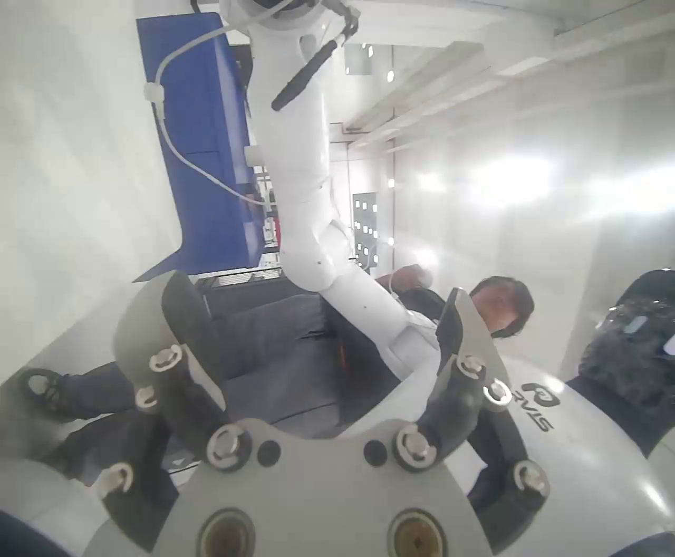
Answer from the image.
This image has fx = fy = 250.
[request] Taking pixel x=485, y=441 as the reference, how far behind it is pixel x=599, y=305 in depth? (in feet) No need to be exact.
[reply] around 13 feet
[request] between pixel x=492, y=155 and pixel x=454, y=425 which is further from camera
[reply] pixel x=492, y=155
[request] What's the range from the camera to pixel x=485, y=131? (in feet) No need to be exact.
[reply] around 17 feet
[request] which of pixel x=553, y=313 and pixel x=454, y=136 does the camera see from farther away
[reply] pixel x=454, y=136
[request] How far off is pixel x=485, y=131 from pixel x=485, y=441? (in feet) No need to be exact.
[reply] around 23 feet
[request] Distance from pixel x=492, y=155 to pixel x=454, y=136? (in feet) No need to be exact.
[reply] around 4 feet
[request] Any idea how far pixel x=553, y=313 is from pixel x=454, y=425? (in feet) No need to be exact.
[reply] around 21 feet
